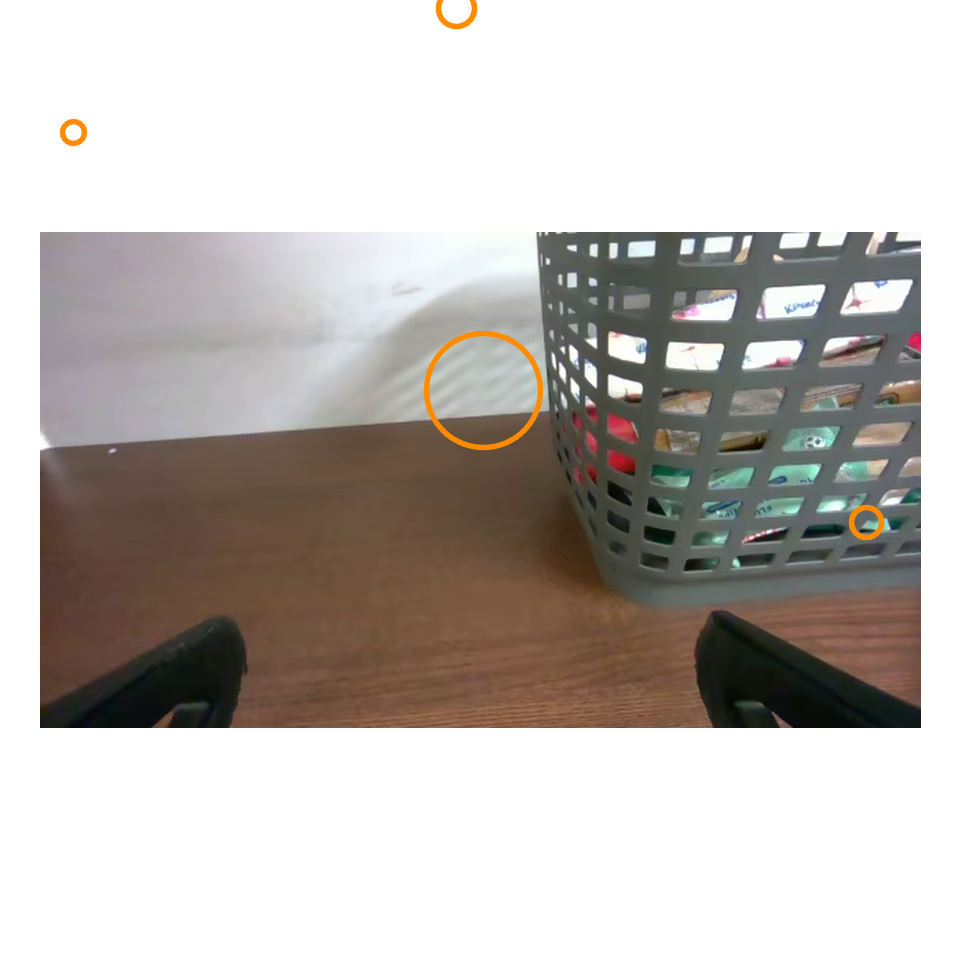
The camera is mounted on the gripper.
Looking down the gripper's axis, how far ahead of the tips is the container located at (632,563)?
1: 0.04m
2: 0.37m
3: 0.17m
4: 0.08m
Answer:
3
